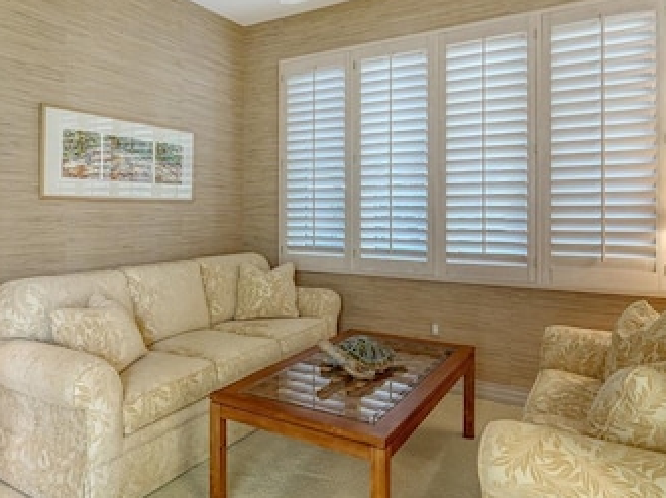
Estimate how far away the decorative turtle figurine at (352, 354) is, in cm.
242.6
